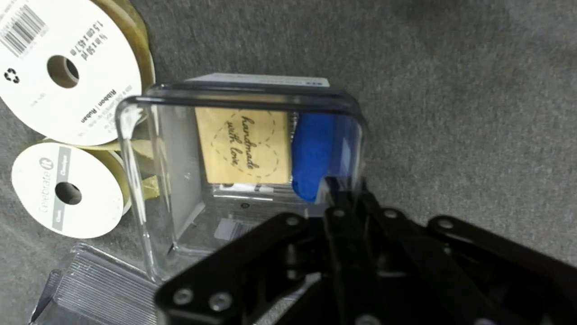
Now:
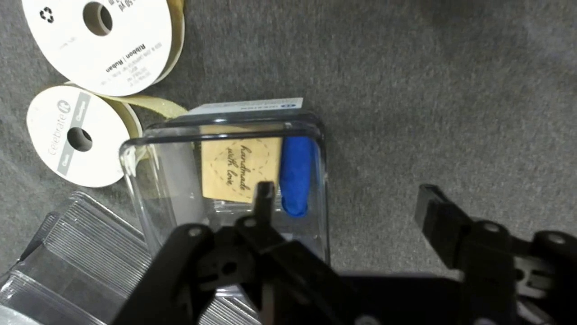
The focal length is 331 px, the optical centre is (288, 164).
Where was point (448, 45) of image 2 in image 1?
[427, 39]
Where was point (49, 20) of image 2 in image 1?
[15, 80]
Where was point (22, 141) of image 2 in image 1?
[14, 202]
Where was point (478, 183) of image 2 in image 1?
[484, 174]
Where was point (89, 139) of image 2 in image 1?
[77, 190]
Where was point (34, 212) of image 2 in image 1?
[39, 269]
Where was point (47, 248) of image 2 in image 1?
[57, 303]
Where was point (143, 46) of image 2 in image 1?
[114, 91]
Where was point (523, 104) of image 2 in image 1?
[517, 87]
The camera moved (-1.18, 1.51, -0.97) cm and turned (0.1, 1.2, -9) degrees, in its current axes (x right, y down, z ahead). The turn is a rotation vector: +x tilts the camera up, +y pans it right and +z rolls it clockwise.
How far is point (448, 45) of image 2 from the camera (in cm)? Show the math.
Match in image 1: (427, 39)
Lens distortion: small
Corrected for the turn = (427, 39) rotated by (-0.1, -1.2, 9) degrees = (436, 63)
Disparity in y = 63 - 45 = 18 px
Pixels from centre = 63 - 164 = -101 px
Depth = (focal length * move down - pixels from centre * move ahead) / disparity = (331 * 1.51 - (-101) * (-0.97)) / 18 = (499.81 - 97.97) / 18 = 401.84 / 18 = 22.3 cm
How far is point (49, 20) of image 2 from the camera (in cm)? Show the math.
Match in image 1: (15, 80)
Lens distortion: small
Corrected for the turn = (15, 80) rotated by (-0.1, -1.2, 9) degrees = (20, 36)
Disparity in x = 20 - 49 = -29 px
Pixels from centre = 20 - 288 = -268 px
Depth = (focal length * move right - pixels from centre * move ahead) / disparity = (331 * (-1.18) - (-268) * (-0.97)) / (-29) = (-390.58 - 259.96) / (-29) = -650.54 / (-29) = 22.4 cm
